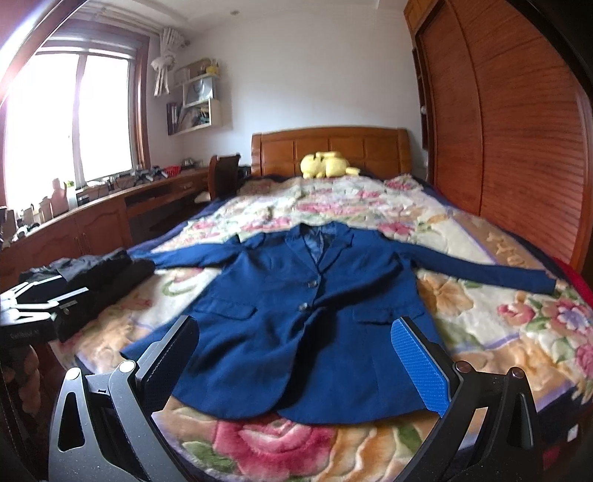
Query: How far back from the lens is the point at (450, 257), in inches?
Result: about 18.2 in
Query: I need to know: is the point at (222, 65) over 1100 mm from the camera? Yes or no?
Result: yes
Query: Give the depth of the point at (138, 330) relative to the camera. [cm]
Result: about 34.6 cm
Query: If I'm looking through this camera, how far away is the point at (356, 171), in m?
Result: about 1.576 m
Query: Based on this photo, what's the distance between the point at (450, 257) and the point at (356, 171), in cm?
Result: about 127.2 cm
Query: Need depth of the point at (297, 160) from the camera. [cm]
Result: about 187.7 cm
